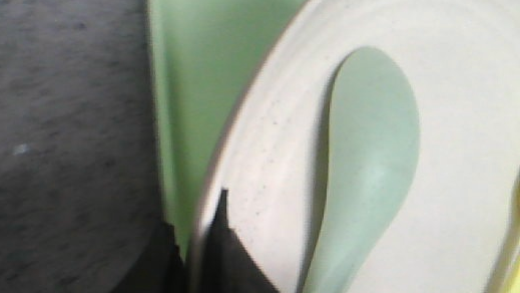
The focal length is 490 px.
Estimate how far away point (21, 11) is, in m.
0.210
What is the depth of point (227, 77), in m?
0.257
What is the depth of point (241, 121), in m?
0.125
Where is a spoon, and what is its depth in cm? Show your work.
Pixel: (374, 124)
Edge pixels: (350, 282), (385, 55)
Apparent size = sqrt((385 - 350)^2 + (282 - 55)^2) = 230 px
True size ≈ 8.5 cm
Distance = focal length * true size / apparent size = 490 * 8.5 / 230 = 18.1 cm
